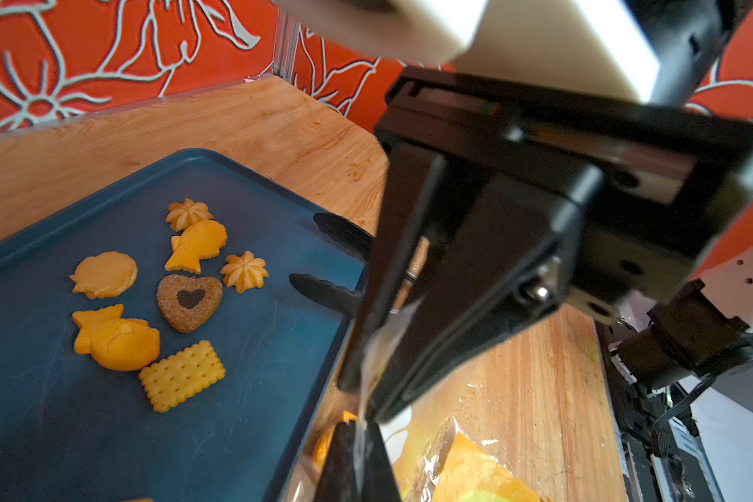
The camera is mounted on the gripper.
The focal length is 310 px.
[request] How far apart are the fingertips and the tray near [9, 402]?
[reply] 9.2 in
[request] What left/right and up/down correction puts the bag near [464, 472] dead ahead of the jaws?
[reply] 3.3 in right, then 6.7 in down
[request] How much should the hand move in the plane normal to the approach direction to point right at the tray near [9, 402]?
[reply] 8.4 in left, then 2.7 in down
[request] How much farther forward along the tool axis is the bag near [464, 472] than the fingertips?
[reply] 3.6 in
